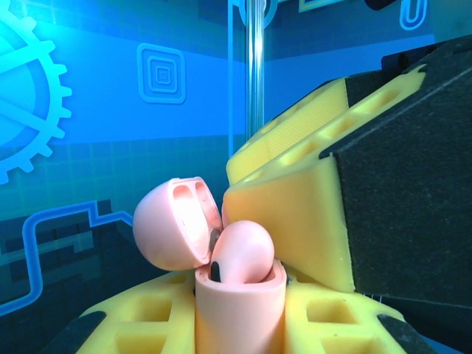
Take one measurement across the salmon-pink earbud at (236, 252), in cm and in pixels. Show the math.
Physical size: about 1.5 cm
Opposite edges: (213, 252), (273, 252)
Apparent size = 273 - 213 = 60 px
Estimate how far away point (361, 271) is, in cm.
6.5
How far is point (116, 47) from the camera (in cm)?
52.7
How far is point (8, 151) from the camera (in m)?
0.429
